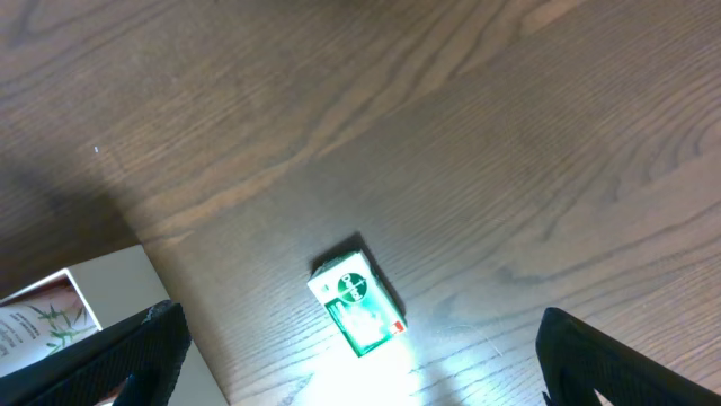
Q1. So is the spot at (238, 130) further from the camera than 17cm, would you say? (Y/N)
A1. Y

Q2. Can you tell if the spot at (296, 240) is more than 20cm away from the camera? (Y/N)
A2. Y

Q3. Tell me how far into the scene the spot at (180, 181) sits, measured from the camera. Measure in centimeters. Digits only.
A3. 35

